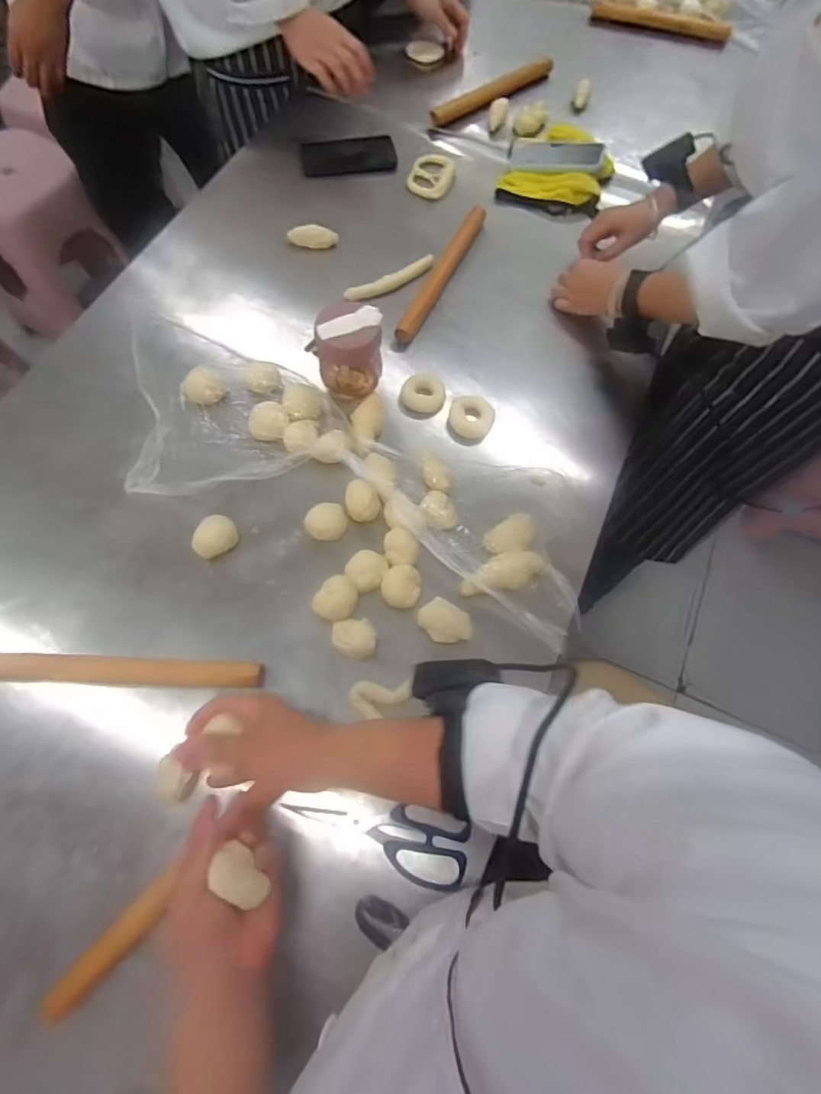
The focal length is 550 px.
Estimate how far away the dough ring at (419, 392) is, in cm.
75.4
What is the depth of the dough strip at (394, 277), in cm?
83.6
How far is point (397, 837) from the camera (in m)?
0.541
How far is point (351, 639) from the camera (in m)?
0.602
